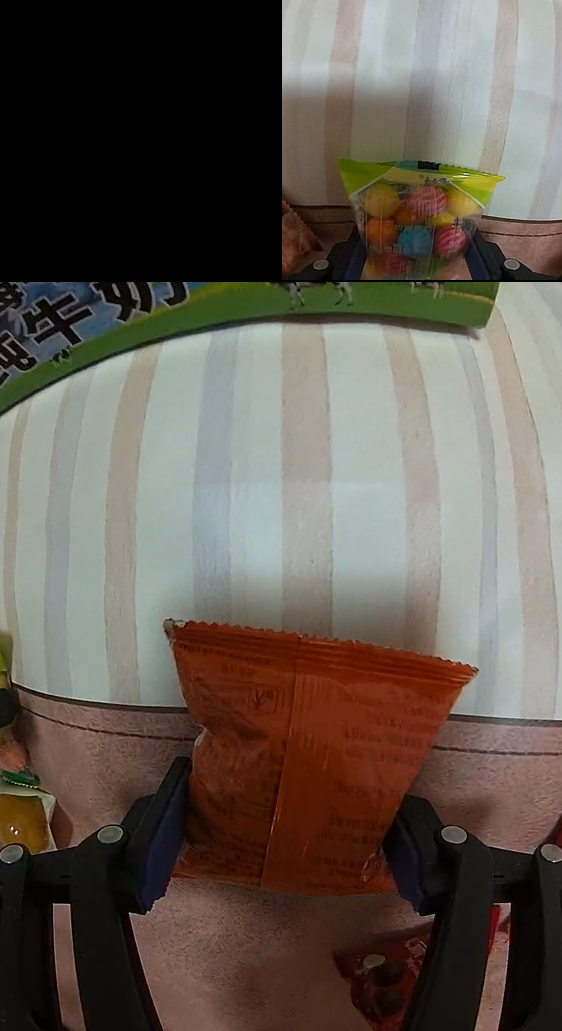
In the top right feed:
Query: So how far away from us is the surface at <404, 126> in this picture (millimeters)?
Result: Its depth is about 104 mm.
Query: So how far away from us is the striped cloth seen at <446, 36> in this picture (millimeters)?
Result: Its depth is about 96 mm.
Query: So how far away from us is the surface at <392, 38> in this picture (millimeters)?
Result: Its depth is about 95 mm.
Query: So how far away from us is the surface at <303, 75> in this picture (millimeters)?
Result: Its depth is about 96 mm.
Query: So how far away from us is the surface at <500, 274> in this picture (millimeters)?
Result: Its depth is about 69 mm.
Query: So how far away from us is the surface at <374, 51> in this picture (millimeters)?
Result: Its depth is about 96 mm.
